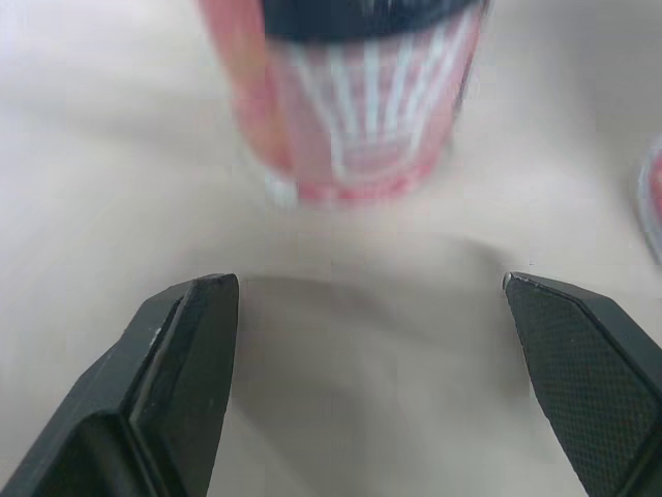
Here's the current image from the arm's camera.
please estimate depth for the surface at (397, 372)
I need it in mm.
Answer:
95
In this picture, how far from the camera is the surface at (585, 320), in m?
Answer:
0.070
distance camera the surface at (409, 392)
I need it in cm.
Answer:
9.3
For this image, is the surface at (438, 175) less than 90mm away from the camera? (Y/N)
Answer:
N
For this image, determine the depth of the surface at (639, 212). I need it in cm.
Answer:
11.4
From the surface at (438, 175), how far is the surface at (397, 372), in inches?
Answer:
2.3
